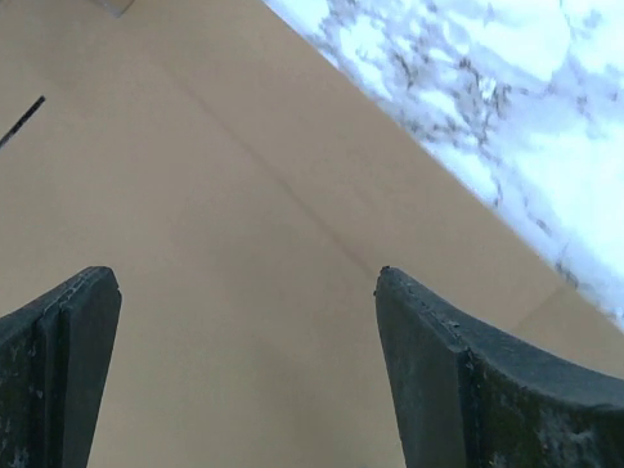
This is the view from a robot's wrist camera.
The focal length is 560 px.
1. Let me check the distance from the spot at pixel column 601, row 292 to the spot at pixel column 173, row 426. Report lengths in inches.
8.2 in.
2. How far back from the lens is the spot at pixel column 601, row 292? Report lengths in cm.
26.4 cm.
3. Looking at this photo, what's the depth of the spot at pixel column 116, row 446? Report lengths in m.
0.274 m.
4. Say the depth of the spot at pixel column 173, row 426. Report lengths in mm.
272 mm.
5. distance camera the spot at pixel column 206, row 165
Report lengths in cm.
28.3 cm.
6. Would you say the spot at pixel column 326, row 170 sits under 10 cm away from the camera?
No.
